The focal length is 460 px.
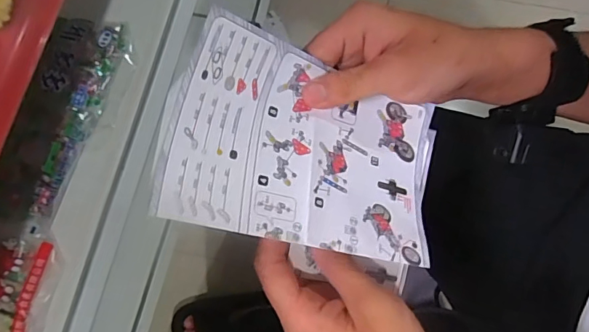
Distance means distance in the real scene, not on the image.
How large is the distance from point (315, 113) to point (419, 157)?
0.084 metres

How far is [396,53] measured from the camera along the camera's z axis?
0.892 ft

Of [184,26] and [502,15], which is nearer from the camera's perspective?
[184,26]

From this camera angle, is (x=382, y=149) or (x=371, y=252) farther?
(x=382, y=149)

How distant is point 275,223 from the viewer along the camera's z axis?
254mm

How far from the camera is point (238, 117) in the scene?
265 millimetres

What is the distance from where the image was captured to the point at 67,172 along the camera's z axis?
2.097 ft

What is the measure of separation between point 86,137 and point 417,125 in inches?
19.83

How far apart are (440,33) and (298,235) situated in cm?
14.7

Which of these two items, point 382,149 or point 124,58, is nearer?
point 382,149

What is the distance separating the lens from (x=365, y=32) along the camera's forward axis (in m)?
0.276

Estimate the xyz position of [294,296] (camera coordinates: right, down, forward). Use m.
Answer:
(0.000, 0.076, 0.270)

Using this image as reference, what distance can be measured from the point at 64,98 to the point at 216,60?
487mm

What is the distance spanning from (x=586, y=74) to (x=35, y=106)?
0.636m

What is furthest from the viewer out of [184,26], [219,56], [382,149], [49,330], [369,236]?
[184,26]

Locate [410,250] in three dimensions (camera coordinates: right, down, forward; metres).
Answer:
(0.071, 0.052, 0.285)

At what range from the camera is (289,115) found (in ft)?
0.924

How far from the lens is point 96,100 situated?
659 millimetres

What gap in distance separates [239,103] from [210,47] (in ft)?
0.114

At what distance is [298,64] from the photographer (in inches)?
11.00

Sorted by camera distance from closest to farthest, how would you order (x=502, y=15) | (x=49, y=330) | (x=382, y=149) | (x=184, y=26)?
1. (x=382, y=149)
2. (x=49, y=330)
3. (x=184, y=26)
4. (x=502, y=15)

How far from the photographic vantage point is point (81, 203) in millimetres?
653

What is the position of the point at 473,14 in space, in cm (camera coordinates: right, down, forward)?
(48.4, -41.1, 124.4)
